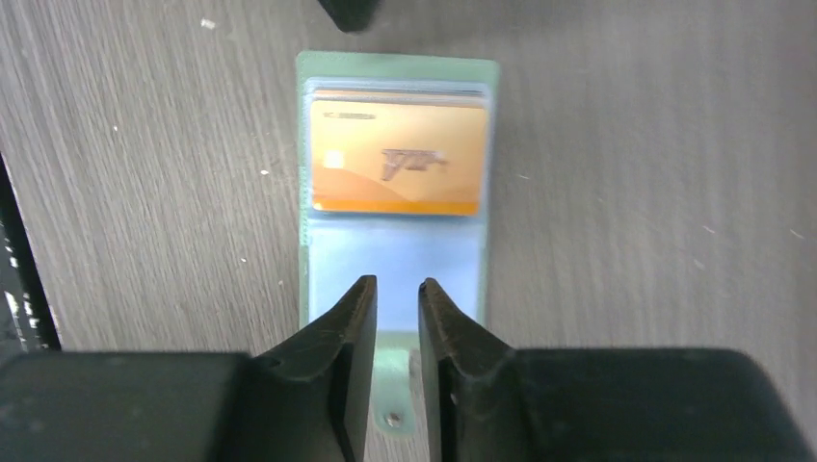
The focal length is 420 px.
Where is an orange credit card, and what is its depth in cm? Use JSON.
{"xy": [398, 153], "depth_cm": 20.7}
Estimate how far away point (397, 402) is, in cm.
24.5
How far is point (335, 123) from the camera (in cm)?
20.1
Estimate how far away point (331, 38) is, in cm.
21.4
